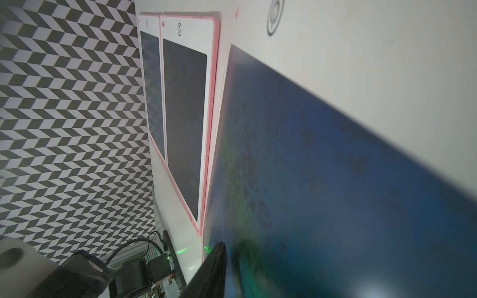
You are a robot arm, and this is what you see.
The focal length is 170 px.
1. Hey, is the tablet at (189, 34) within 0.4m of your fingertips right now? Answer yes or no.
Yes
